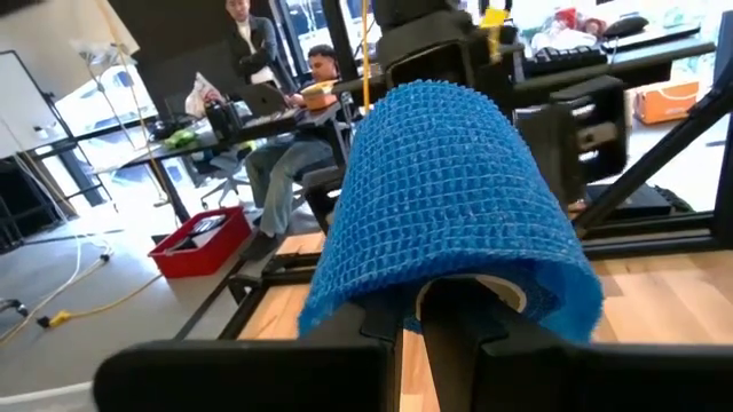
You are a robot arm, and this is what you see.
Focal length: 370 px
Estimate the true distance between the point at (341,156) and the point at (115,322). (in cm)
164.6 cm
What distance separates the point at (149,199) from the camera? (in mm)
3522 mm
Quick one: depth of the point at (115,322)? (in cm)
213.9 cm
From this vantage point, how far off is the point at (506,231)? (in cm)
8.1 cm
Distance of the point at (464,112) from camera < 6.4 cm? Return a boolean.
False
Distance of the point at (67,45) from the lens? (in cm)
308.2 cm
